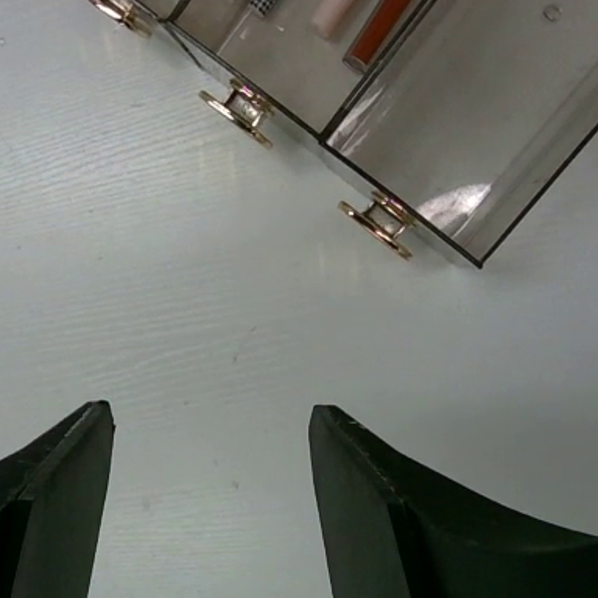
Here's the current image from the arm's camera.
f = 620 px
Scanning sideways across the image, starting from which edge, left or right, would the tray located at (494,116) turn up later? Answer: Left
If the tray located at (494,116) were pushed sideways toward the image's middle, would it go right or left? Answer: Left
